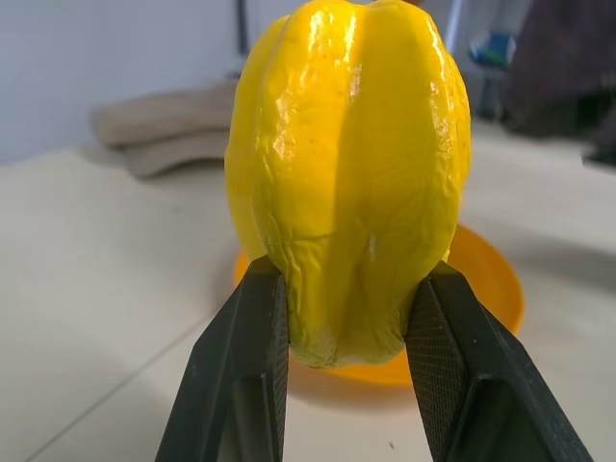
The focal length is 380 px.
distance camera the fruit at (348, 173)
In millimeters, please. About 75 millimeters.
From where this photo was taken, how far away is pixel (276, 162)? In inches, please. About 2.8 inches.
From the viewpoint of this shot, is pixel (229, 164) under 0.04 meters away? No.
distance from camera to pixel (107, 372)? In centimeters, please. About 21.9 centimeters.
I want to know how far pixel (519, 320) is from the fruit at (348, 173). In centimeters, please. About 22.0 centimeters.
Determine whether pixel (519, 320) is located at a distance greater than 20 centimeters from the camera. Yes.
